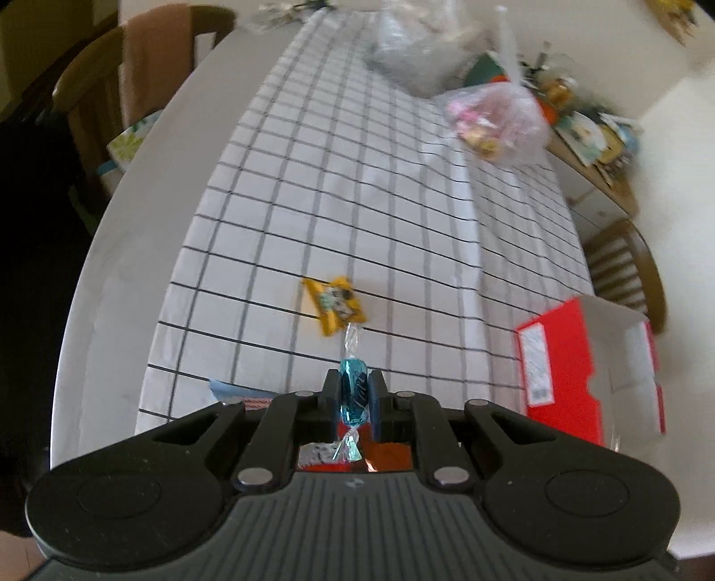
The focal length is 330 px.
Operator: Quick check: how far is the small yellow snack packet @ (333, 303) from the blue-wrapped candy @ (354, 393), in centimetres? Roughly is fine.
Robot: Approximately 16 centimetres.
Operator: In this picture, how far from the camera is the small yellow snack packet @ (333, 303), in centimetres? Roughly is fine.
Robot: Approximately 29 centimetres.
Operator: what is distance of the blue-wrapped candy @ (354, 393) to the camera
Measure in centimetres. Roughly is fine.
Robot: Approximately 14 centimetres.
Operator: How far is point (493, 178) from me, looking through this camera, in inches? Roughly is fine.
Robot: Approximately 21 inches.
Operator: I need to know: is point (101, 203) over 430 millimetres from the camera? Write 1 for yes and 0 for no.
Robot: 1
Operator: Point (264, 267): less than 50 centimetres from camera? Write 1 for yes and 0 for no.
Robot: 1
